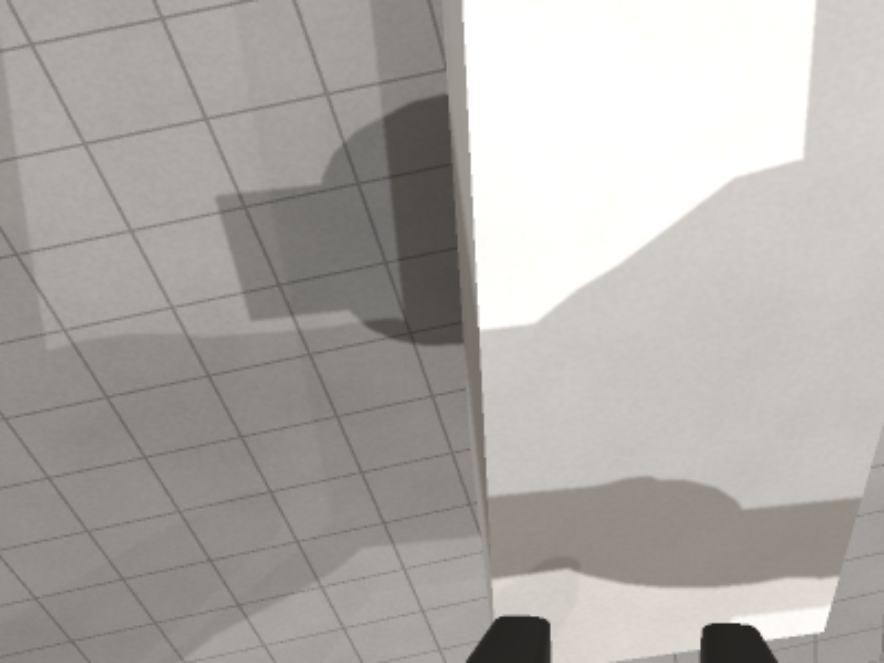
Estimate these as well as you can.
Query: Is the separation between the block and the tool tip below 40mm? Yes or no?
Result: no
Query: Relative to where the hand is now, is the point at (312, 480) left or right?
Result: Confirmed: left.
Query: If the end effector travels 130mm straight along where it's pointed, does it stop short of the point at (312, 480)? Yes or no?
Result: no
